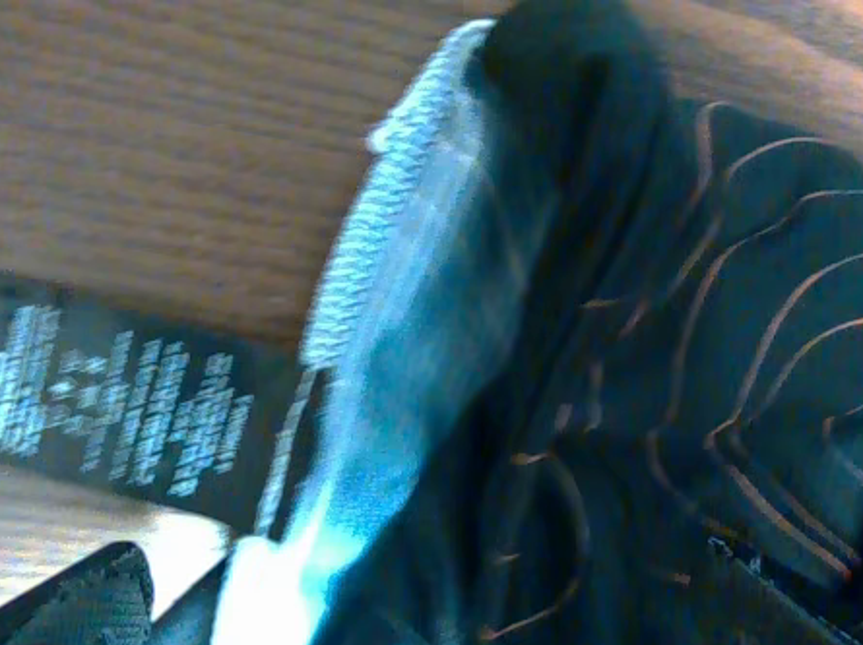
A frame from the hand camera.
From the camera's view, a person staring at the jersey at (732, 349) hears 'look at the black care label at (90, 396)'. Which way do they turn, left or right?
left
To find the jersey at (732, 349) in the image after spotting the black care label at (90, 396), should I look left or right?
right
